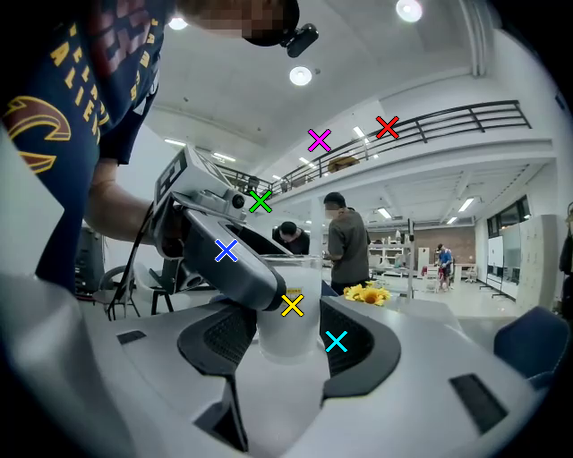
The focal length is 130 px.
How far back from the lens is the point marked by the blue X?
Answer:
7.3 centimeters
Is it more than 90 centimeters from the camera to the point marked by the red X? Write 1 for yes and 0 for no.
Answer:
1
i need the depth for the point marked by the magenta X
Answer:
403.8 centimeters
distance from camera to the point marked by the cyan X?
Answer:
5.4 centimeters
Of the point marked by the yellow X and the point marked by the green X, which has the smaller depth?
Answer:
the point marked by the yellow X
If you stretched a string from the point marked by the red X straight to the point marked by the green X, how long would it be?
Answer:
449.2 centimeters
